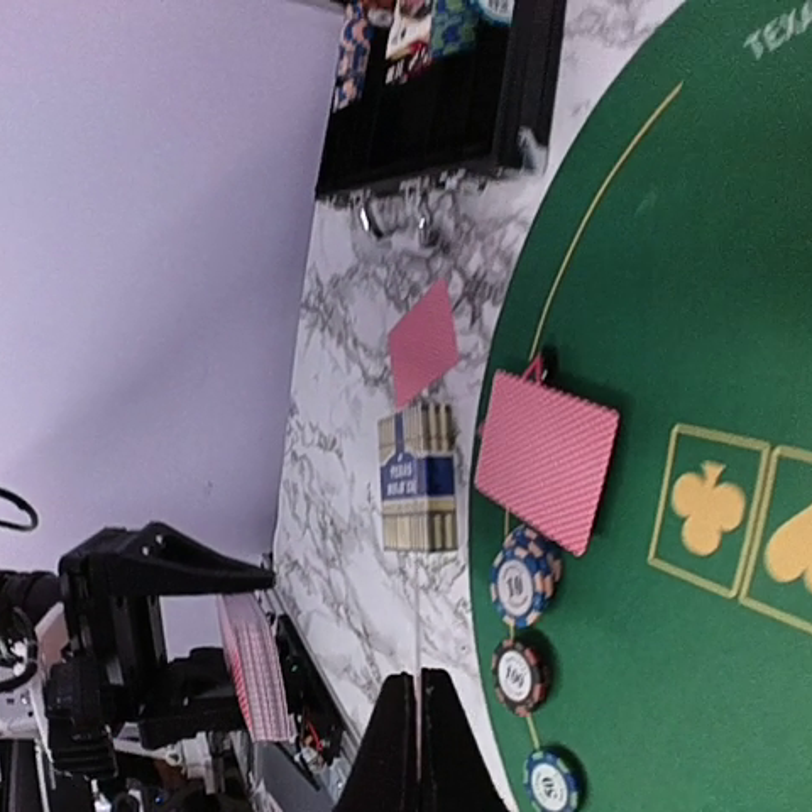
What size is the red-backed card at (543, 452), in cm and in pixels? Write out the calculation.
Physical size ≈ 6.3 cm
Endpoints: (525, 521), (559, 392)
Apparent size = √((559 − 525)² + (521 − 392)²) = 133 px
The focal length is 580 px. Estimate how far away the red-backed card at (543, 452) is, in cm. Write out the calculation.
Distance = focal length × physical size / apparent size = 580 × 6.3 / 133 = 27.5 cm
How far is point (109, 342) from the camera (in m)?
0.605
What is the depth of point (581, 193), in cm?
26.1
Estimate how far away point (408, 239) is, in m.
0.399
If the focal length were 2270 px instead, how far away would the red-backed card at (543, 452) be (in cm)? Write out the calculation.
Distance = focal length × physical size / apparent size = 2270 × 6.3 / 133 = 107.5 cm
